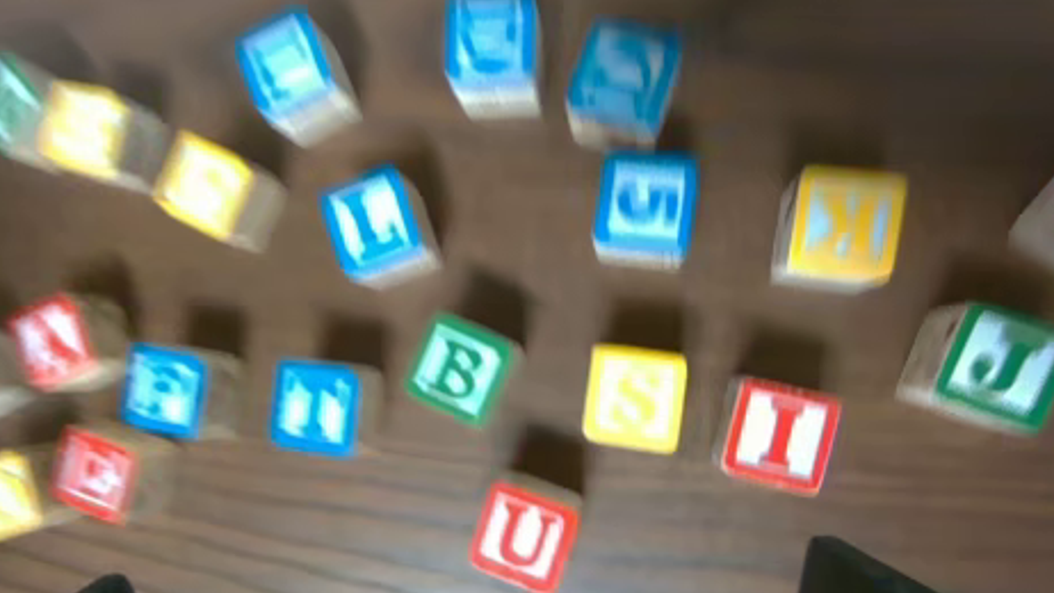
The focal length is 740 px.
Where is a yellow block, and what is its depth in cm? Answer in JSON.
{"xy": [847, 199], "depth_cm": 22.6}
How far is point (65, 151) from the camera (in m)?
0.292
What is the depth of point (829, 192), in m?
0.227
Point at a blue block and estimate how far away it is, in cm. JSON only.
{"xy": [320, 386], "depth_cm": 26.4}
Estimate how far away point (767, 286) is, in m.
0.259
